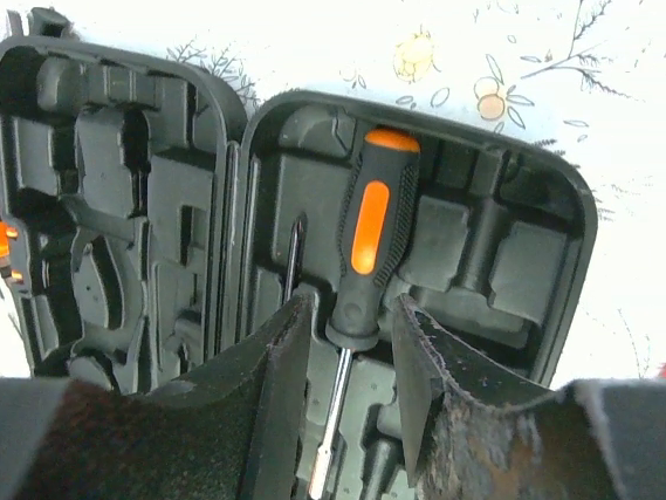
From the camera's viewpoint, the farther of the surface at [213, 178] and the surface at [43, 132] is the surface at [43, 132].
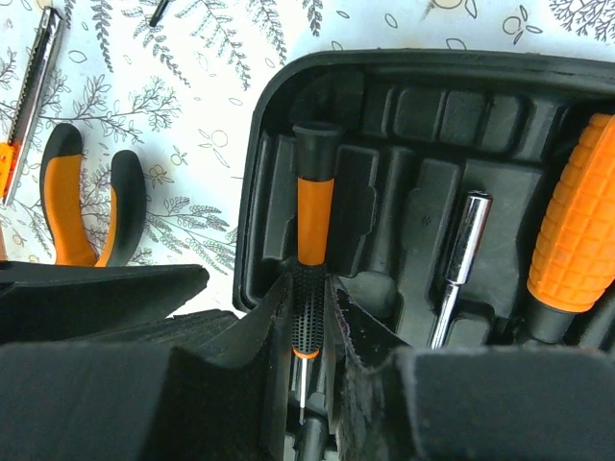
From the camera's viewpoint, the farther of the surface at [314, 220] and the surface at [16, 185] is the surface at [16, 185].
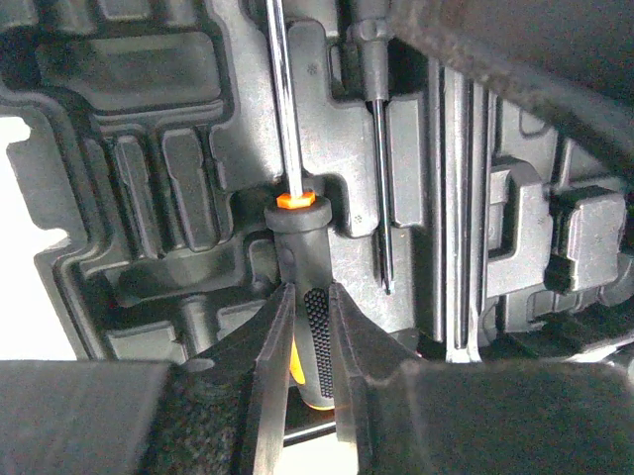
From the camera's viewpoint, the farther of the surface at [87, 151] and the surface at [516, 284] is the surface at [516, 284].
